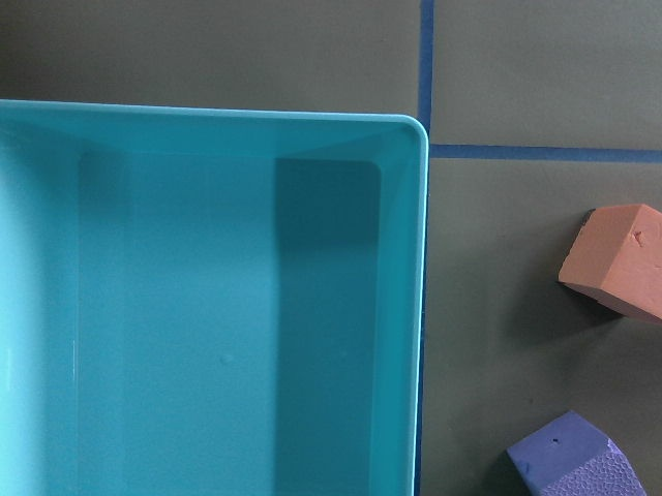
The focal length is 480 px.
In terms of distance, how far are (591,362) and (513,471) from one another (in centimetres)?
10.4

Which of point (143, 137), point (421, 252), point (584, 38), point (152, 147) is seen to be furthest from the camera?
point (584, 38)

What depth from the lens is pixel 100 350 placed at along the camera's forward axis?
0.355 meters

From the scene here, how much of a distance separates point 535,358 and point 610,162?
0.520ft

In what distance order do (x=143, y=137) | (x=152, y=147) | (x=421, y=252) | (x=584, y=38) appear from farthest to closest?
(x=584, y=38) → (x=152, y=147) → (x=143, y=137) → (x=421, y=252)

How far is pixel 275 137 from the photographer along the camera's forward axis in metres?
0.294

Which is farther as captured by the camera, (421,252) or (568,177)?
(568,177)

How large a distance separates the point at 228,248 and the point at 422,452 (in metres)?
0.214

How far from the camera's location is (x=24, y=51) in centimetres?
34.3

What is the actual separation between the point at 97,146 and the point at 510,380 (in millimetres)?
349

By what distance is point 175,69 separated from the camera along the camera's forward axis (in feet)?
1.140

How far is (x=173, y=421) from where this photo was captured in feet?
1.180

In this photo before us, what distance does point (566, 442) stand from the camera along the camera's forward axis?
343mm

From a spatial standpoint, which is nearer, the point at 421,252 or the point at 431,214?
the point at 421,252

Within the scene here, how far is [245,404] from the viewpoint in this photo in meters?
0.361

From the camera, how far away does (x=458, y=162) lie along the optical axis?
14.10 inches

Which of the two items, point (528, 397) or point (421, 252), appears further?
point (528, 397)

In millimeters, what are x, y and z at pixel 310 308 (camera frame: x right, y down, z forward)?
(-15, 43, 359)

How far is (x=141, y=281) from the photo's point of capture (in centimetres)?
35.3

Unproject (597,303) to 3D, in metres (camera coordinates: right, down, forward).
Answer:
(0.203, 0.040, 0.367)

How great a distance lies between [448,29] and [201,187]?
0.215 meters

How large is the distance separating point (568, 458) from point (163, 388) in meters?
0.291

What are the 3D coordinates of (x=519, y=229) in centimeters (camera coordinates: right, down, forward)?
(14.2, -1.6, 36.2)
